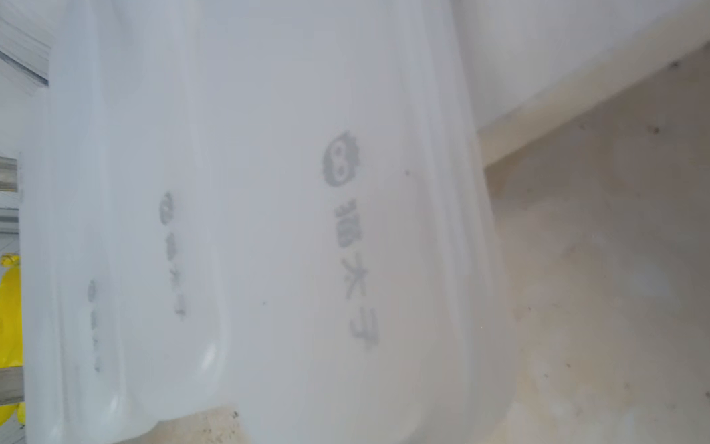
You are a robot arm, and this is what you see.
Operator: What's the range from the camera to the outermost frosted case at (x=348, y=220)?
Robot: Somewhere near 8.9 cm.
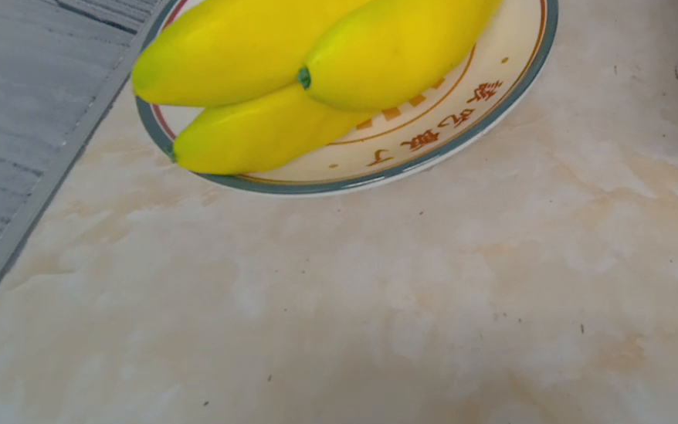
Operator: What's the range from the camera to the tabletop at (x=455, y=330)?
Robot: Somewhere near 17.6 cm.
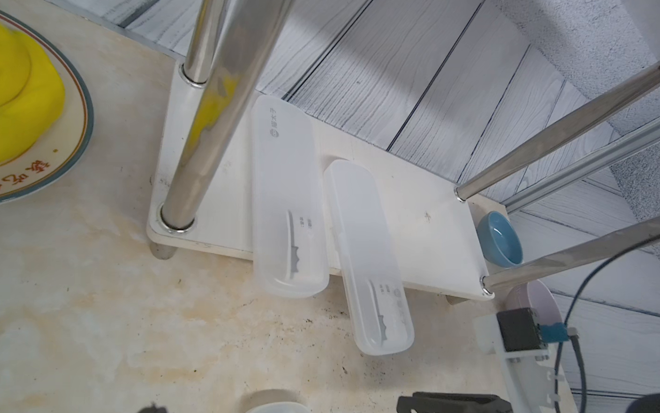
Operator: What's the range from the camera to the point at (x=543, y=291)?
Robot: Somewhere near 63.1 cm.
